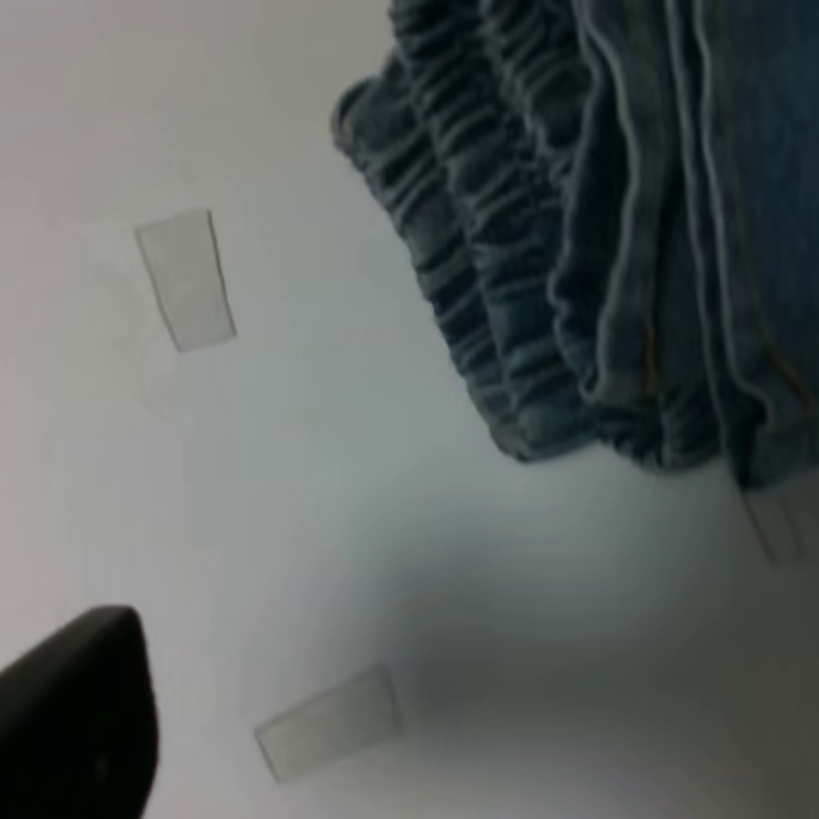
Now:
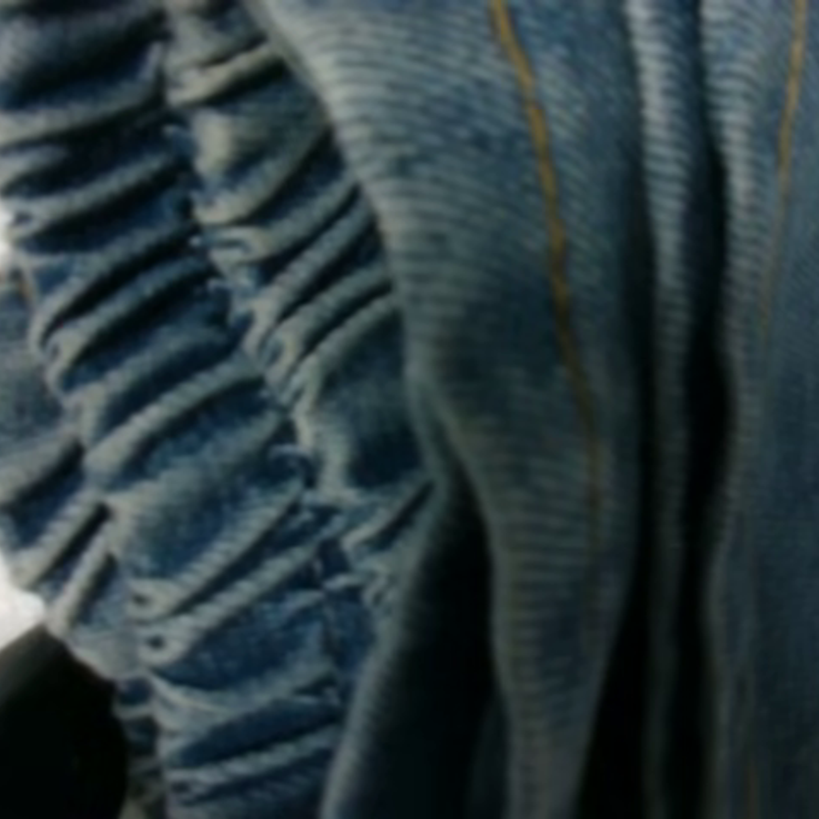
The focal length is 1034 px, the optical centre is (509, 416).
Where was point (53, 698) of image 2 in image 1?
on the gripper
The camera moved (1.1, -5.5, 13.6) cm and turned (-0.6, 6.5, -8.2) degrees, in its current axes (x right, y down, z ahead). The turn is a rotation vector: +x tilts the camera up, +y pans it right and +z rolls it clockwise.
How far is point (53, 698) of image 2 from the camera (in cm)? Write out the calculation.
Match in image 1: it moves with the camera, so can't triangulate
Depth by eye: about 10.3 cm
